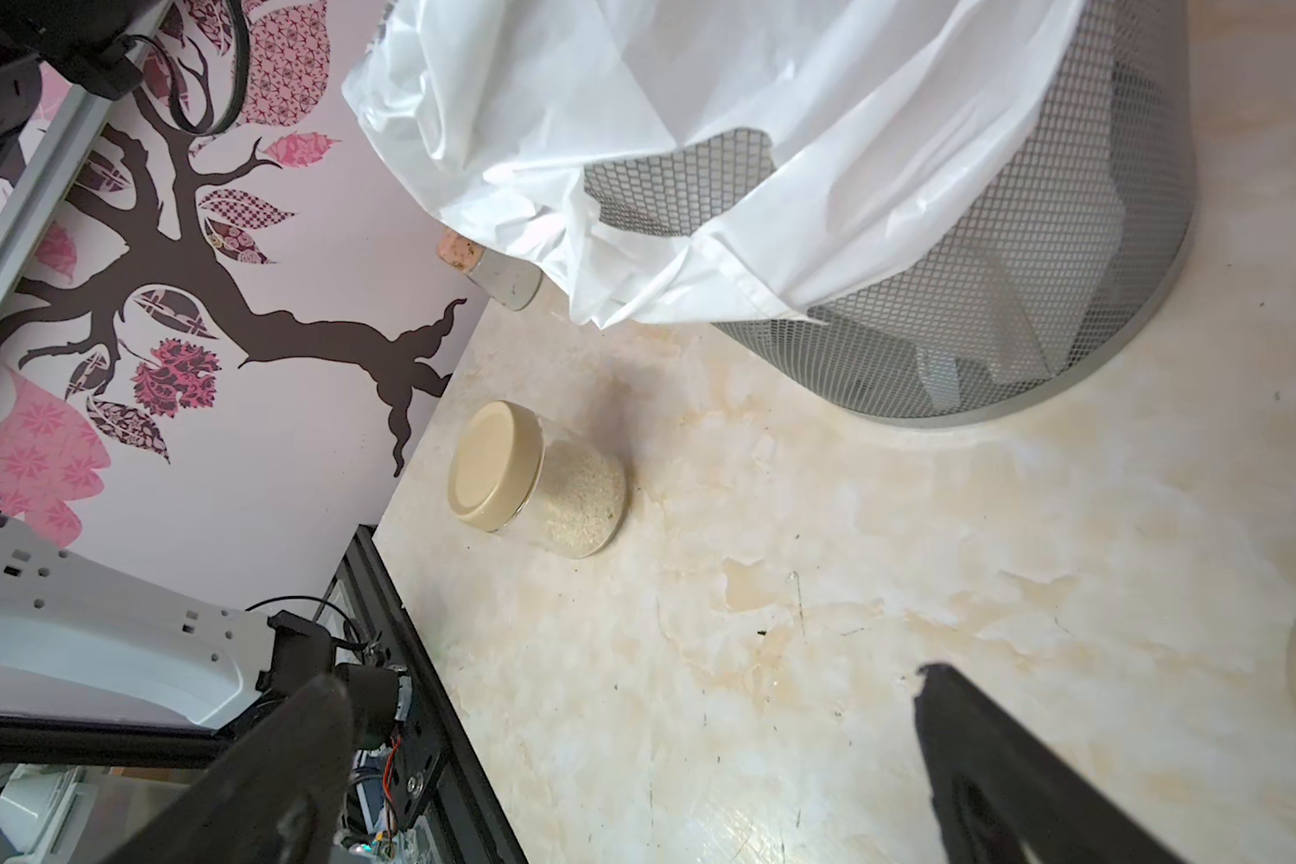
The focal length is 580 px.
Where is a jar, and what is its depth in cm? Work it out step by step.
Location: (536, 486)
Endpoints: (456, 451), (622, 512)
Size in the image = sqrt((622 - 456)^2 + (512 - 451)^2) = 177 px
True size: about 12.7 cm
Distance = focal length * true size / size in the image = 580 * 12.7 / 177 = 41.6 cm
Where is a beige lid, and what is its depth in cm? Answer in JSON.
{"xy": [501, 443], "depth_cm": 39.1}
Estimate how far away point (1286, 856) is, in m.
0.180
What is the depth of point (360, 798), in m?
0.520
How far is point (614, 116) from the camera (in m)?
0.131
